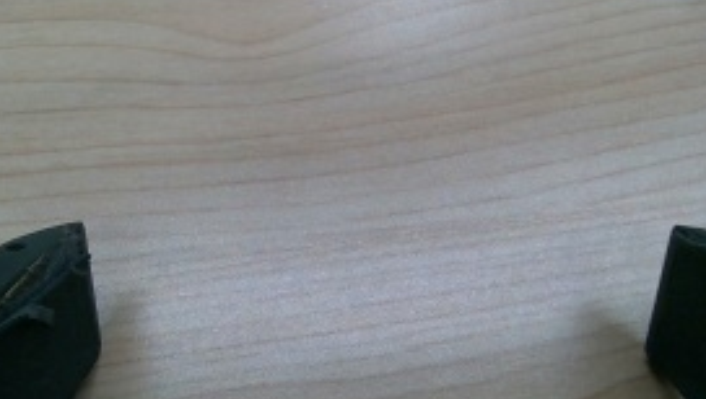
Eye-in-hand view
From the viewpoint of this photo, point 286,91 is 12 centimeters away.
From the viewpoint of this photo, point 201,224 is 10 centimeters away.
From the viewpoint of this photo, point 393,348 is 10 centimeters away.
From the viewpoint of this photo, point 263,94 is 12 centimeters away.
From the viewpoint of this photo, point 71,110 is 12 centimeters away.
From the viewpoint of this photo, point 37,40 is 12 centimeters away.
